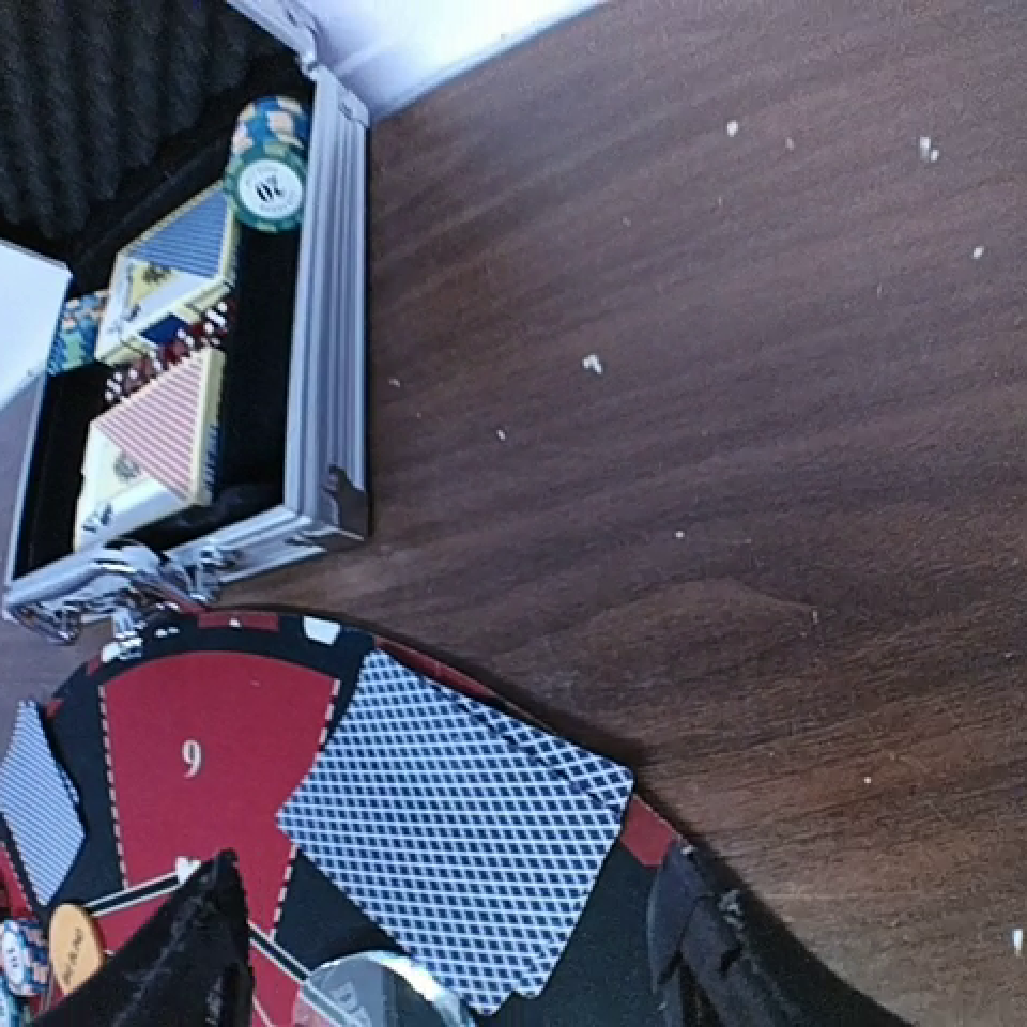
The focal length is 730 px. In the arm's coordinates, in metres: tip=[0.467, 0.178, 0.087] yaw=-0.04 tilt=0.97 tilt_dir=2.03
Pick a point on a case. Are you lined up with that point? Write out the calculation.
Case: at (50, 127)
Where the gripper would land if lowered vertically: (637, 851)
Gap right in the picture ≈ -0.201 m
Gap up in the picture ≈ 0.296 m
Picture right, in the arm's axes = (cos(yaw), sin(yaw)) = (cos(-0.04), sin(-0.04)) = (0.999, -0.040)
Picture up, in the arm's axes = (-sin(yaw), cos(yaw)) = (0.040, 0.999)
Move = gap right × picture right + gap up × picture up = -0.201 × (0.999, -0.040) + 0.296 × (0.040, 0.999) = (-0.189, 0.304) m
Goal = tip + move = (0.467, 0.178) + (-0.189, 0.304) = (0.278, 0.482) m
Distance to move = √((-0.189)² + 0.304²) = 0.358 m
Lined up (within 0.02 m)? 0.358 ≥ 0.02, so no
